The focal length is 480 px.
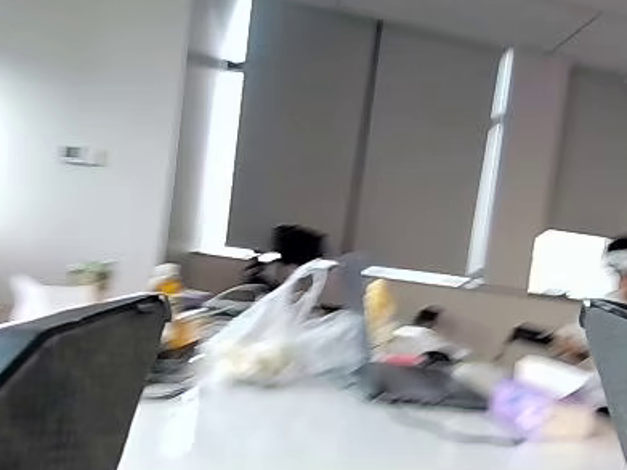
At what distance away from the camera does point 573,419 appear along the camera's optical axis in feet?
2.164

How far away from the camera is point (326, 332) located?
0.864 metres

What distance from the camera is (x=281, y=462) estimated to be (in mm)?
510

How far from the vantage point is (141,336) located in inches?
3.54

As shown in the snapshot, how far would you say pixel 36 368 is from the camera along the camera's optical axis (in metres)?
0.065

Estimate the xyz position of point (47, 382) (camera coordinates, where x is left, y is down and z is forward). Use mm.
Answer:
(34, 19, 67)

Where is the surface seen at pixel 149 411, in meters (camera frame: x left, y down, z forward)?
(0.209, 0.229, 0.645)

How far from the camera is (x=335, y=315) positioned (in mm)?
876

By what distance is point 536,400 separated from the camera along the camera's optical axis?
2.206 ft

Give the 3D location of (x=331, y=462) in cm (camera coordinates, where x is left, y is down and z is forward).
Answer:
(-1.8, 25.1, 51.5)

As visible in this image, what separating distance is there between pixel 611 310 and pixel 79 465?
0.088 meters

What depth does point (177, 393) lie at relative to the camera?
740 millimetres

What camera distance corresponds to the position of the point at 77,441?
71 mm
